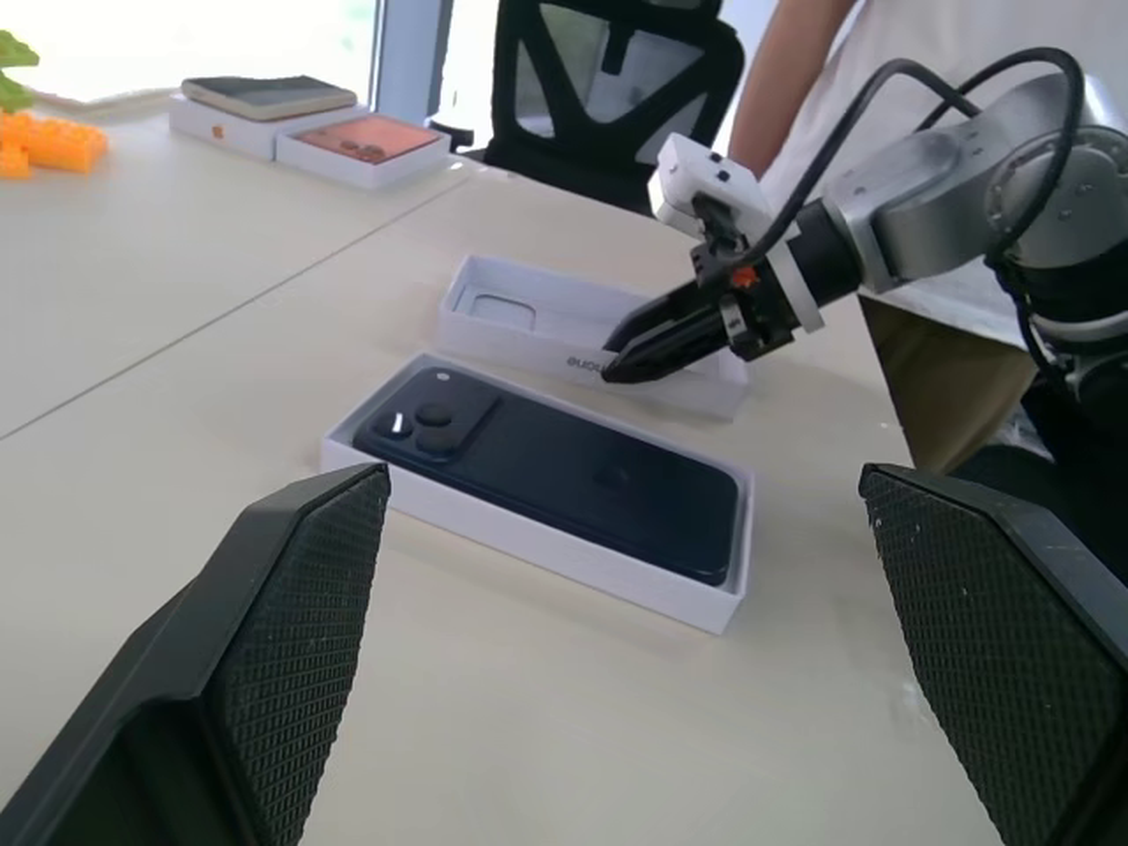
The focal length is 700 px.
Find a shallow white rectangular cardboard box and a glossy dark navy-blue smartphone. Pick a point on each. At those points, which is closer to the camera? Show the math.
Shallow white rectangular cardboard box: at (295, 154), depth ≈ 54.6 cm
Glossy dark navy-blue smartphone: at (503, 448), depth ≈ 28.9 cm
Comparison: 28.9 < 54.6
Closer to the camera: glossy dark navy-blue smartphone
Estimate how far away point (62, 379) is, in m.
0.280
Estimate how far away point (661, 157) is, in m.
0.318
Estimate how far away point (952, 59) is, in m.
0.708
